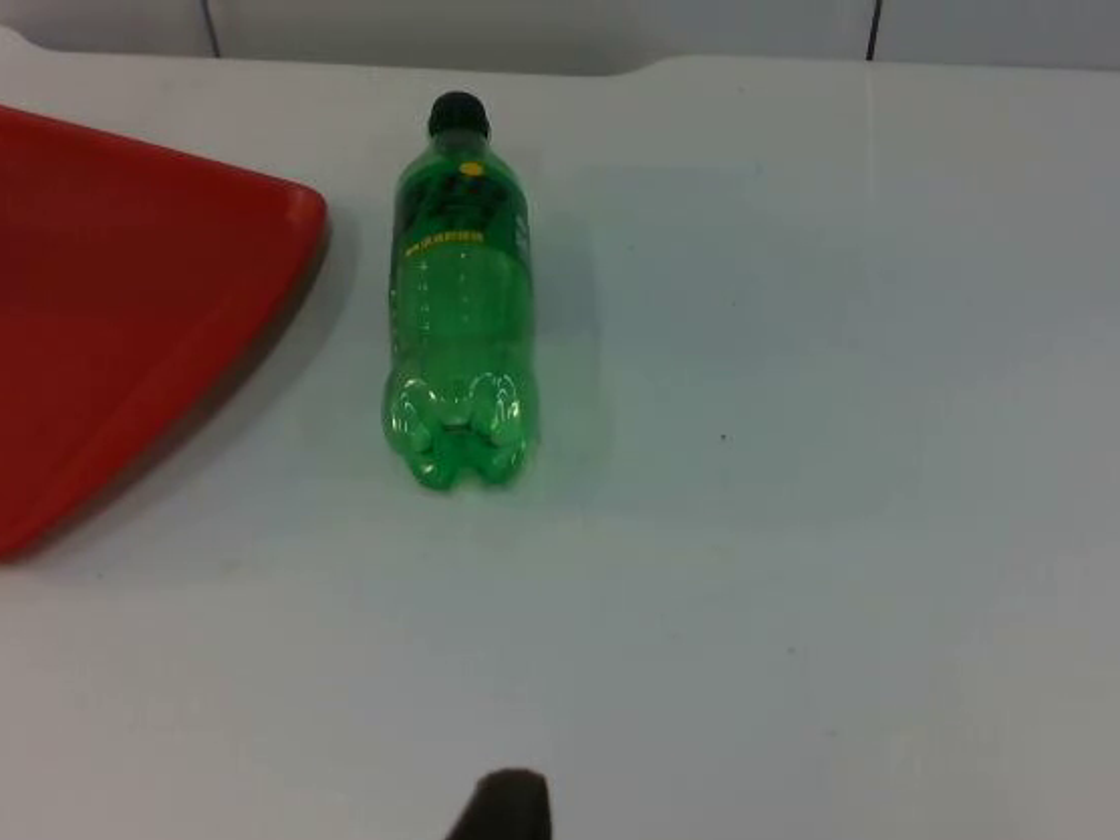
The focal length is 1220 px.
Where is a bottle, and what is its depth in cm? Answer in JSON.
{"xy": [460, 383], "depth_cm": 47.9}
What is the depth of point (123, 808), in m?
0.421
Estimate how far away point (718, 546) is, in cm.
49.3
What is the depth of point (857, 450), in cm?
52.8
